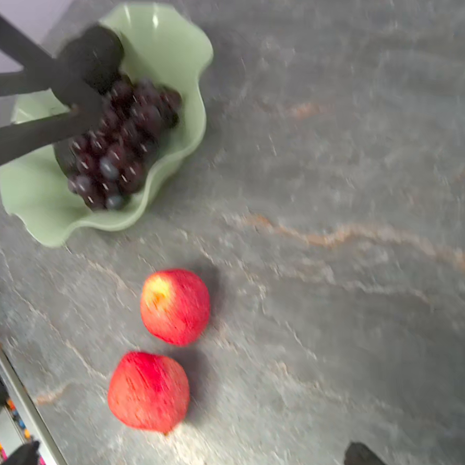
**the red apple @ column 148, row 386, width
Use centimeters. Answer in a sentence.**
The span of the red apple @ column 148, row 386 from edge to edge is 5.3 centimeters.

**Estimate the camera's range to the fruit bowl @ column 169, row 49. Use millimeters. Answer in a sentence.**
In camera coordinates, the fruit bowl @ column 169, row 49 has a depth of 330 millimeters.

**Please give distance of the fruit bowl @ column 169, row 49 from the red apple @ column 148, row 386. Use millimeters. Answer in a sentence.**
The red apple @ column 148, row 386 lies at a distance from the fruit bowl @ column 169, row 49 of about 281 millimeters.

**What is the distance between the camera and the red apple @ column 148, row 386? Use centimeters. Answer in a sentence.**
The camera sees the red apple @ column 148, row 386 at a depth of 22.8 centimeters.

